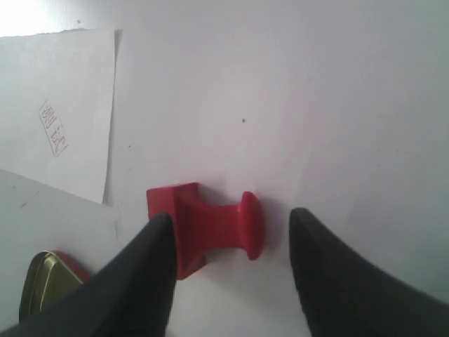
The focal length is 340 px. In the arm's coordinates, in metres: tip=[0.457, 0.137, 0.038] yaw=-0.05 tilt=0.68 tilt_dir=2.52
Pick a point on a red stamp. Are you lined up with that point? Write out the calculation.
Red stamp: pixel (52, 123)
Where the gripper would land if lowered vertically: (249, 233)
Gap right in the picture: about -0.164 m
Gap up in the picture: about 0.049 m
Picture right, in the arm's axes = (cos(yaw), sin(yaw)) = (cos(-0.05), sin(-0.05)) = (0.999, -0.050)
Picture up, in the arm's axes = (-sin(yaw), cos(yaw)) = (0.050, 0.999)
Move = gap right * picture right + gap up * picture up = -0.164 * (0.999, -0.050) + 0.049 * (0.050, 0.999) = (-0.161, 0.057) m
Target = tip + move = (0.457, 0.137) + (-0.161, 0.057) = (0.296, 0.194) m
Distance to move = sqrt((-0.161)^2 + 0.057^2) = 0.171 m
Lined up (within 0.02 m)? 0.171 >= 0.02, so no
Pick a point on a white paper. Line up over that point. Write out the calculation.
White paper: pixel (57, 76)
Where the gripper would land if lowered vertically: (249, 233)
Gap right in the picture: about -0.159 m
Gap up in the picture: about 0.080 m
Picture right, in the arm's axes = (cos(yaw), sin(yaw)) = (cos(-0.05), sin(-0.05)) = (0.999, -0.050)
Picture up, in the arm's axes = (-sin(yaw), cos(yaw)) = (0.050, 0.999)
Move = gap right * picture right + gap up * picture up = -0.159 * (0.999, -0.050) + 0.080 * (0.050, 0.999) = (-0.155, 0.088) m
Target = tip + move = (0.457, 0.137) + (-0.155, 0.088) = (0.302, 0.225) m
Distance to move = sqrt((-0.155)^2 + 0.088^2) = 0.178 m
Lined up already (within 0.02 m)? 0.178 >= 0.02, so no
